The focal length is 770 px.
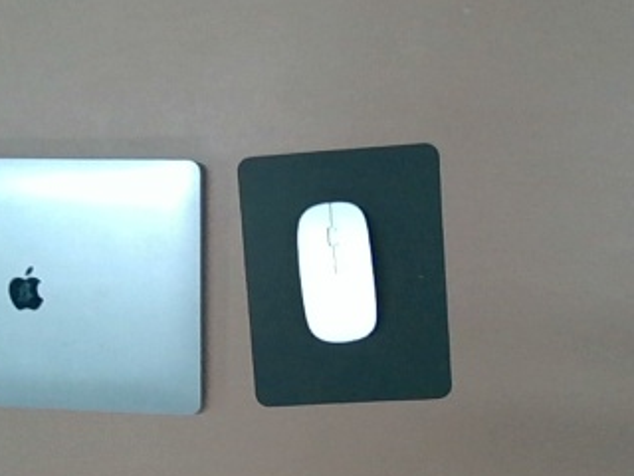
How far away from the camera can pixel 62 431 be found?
0.659m

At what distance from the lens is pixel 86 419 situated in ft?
2.156

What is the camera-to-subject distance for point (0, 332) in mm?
654

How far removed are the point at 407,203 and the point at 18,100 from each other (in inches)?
13.17

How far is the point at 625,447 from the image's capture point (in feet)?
2.023

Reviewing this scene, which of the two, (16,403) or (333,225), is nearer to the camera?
(333,225)

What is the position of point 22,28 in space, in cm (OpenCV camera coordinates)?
(-24.3, -17.2, 64.9)

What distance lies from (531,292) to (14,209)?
43.4 cm

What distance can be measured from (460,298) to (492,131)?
136 mm

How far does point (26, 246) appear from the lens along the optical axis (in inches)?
25.50

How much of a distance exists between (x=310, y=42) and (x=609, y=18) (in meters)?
0.235

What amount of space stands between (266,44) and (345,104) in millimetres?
80

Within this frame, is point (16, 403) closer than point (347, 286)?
No

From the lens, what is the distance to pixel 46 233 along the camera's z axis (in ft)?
2.118

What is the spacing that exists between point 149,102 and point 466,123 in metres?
0.259

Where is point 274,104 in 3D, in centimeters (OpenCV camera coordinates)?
(-3.4, -10.8, 63.2)

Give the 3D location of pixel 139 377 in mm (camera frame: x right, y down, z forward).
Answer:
(-149, 118, 643)

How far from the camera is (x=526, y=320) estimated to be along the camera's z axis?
0.620m

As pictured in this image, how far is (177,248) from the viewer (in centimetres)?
63.4

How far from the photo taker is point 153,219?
2.083 feet
